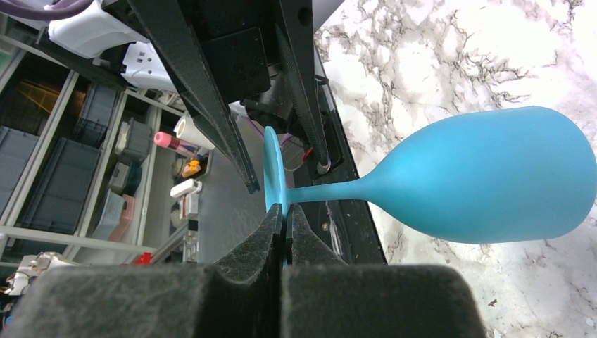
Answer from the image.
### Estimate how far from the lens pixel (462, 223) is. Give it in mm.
145mm or so.

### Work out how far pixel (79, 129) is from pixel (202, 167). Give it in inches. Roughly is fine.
Just about 69in.

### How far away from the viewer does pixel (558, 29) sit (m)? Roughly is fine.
It's about 0.31m away.

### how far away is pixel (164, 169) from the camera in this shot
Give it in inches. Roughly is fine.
Estimated at 95in.

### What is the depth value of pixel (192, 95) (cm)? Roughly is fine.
Estimated at 16cm.

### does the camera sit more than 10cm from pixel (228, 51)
Yep

